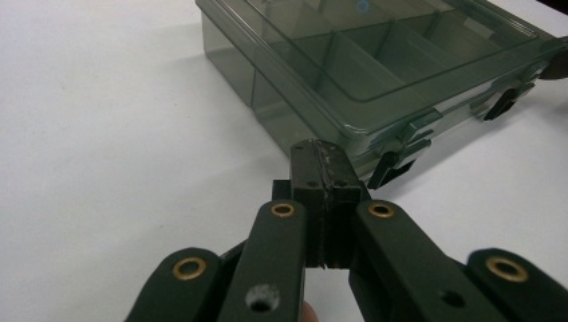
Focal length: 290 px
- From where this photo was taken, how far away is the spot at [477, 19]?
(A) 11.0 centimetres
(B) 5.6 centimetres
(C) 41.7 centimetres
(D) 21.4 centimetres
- D
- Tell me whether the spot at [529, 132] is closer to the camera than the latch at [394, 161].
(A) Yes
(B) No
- B
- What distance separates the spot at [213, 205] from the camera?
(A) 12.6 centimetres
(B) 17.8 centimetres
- A
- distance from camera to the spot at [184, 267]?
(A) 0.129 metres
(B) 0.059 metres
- B
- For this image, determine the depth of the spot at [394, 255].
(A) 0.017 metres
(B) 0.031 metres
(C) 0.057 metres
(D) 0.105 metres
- C
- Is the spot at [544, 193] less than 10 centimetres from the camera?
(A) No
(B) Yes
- A
